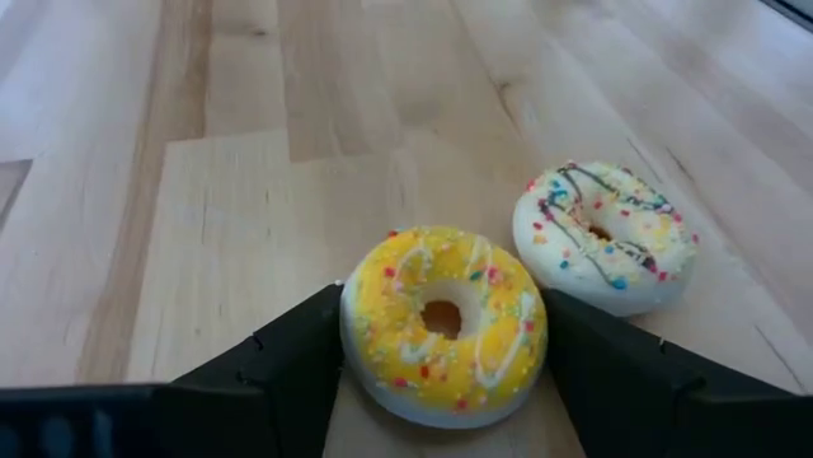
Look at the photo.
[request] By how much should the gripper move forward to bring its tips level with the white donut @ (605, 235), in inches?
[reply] 0.4 in
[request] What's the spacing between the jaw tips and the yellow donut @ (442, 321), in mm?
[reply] 9 mm
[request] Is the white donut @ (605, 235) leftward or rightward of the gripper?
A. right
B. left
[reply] A. right
